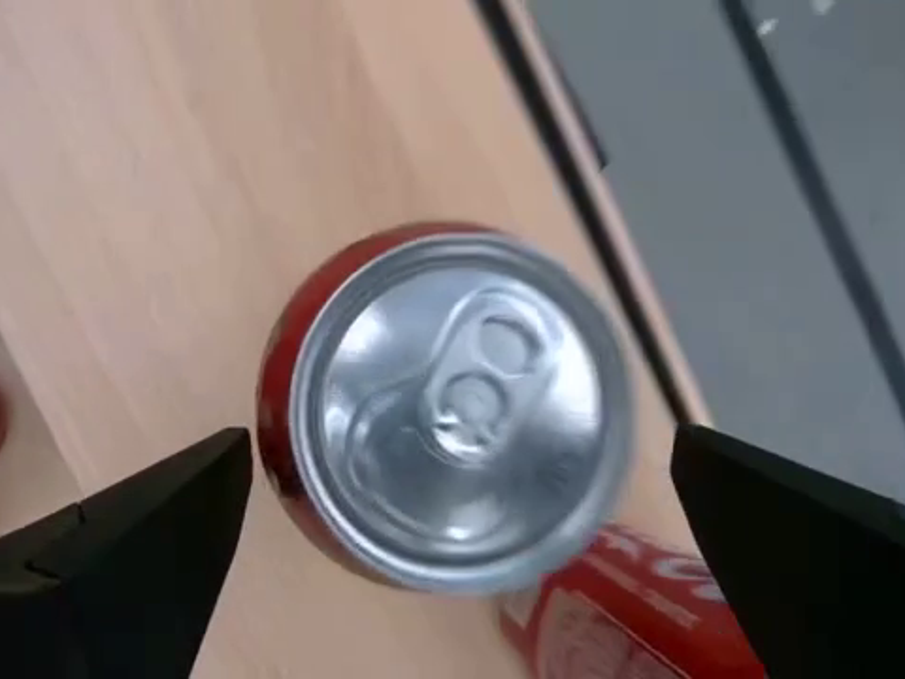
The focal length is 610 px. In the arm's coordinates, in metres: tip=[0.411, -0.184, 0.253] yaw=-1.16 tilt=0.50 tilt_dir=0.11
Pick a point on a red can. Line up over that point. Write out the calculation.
Red can: at (445, 408)
Spot straight below the gripper: (470, 445)
Gap right in the picture: about -0.006 m
Gap up in the picture: about 0.007 m
Picture right, in the arm's axes = (cos(yaw), sin(yaw)) = (cos(-1.16), sin(-1.16)) = (0.399, -0.917)
Picture up, in the arm's axes = (-sin(yaw), cos(yaw)) = (0.917, 0.399)
Move = gap right * picture right + gap up * picture up = -0.006 * (0.399, -0.917) + 0.007 * (0.917, 0.399) = (0.004, 0.008) m
New position = tip + move = (0.411, -0.184) + (0.004, 0.008) = (0.415, -0.176) m
Length of the move = sqrt(0.004^2 + 0.008^2) = 0.009 m
Lined up to begin with (within 0.02 m)? 0.009 < 0.02, so yes
